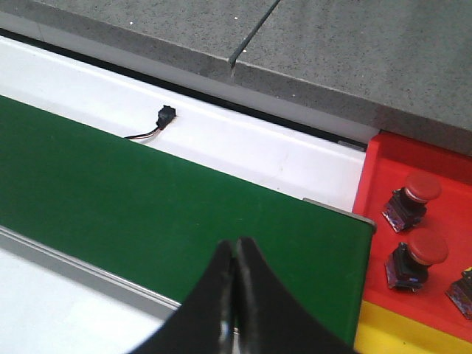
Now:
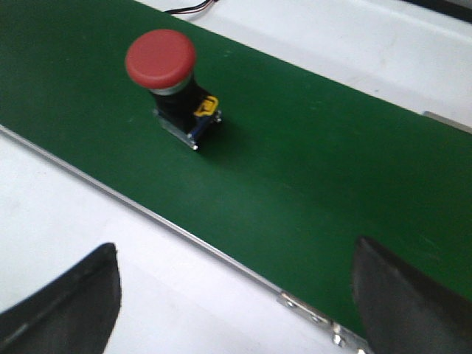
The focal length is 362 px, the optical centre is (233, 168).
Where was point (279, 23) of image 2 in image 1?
[207, 144]
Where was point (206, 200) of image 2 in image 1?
[162, 266]
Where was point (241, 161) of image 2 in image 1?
[186, 237]
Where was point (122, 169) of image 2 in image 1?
[96, 249]
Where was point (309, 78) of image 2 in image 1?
[229, 179]
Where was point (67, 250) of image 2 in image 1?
[38, 329]
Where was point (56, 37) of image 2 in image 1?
[41, 158]
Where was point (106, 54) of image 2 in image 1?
[82, 168]
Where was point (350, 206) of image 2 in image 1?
hidden
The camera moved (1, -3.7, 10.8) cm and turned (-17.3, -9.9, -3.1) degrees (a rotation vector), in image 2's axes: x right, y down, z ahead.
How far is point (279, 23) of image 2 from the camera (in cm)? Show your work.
Same point in image 1: (207, 144)
Lens distortion: small
With the camera's turn undone = (207, 144) rotated by (17.3, 9.9, 3.1) degrees = (275, 28)
Disparity in y = 28 - 23 = 5 px, too small to triangulate
Depth ≈ 37.6 cm
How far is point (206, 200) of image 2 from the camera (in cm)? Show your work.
Same point in image 1: (162, 266)
Lens distortion: small
With the camera's turn undone = (162, 266) rotated by (17.3, 9.9, 3.1) degrees = (225, 151)
Disparity in y = 151 - 200 = -49 px
Pixels from centre = 151 - 168 = -17 px
Depth = (focal length · move down - pixels from centre · move ahead) / disparity = (362 · (-3.7) - (-17) · 10.8) / (-49) = (-1339.4 - (-183.6)) / (-49) = -1155.8 / (-49) = 23.6 cm
